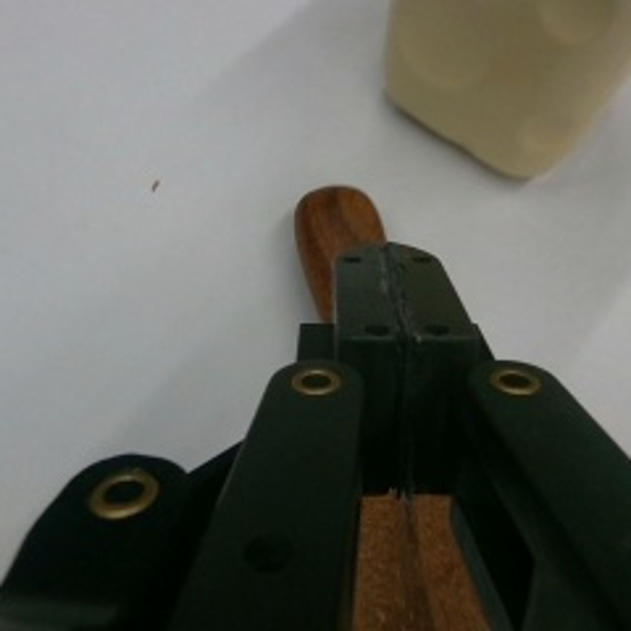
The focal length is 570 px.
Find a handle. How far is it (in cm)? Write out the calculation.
Location: (329, 227)
Endpoints: (300, 262), (386, 236)
Apparent size = √((386 − 300)² + (262 − 236)²) = 90 px
Physical size ≈ 3.0 cm
Distance = focal length × physical size ÷ apparent size = 570 × 3.0 ÷ 90 = 19.0 cm
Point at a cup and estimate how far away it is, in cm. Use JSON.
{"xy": [521, 72], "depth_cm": 17.6}
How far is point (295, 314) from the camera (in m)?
0.201
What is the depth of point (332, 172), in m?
0.224
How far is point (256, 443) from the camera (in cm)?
6.5
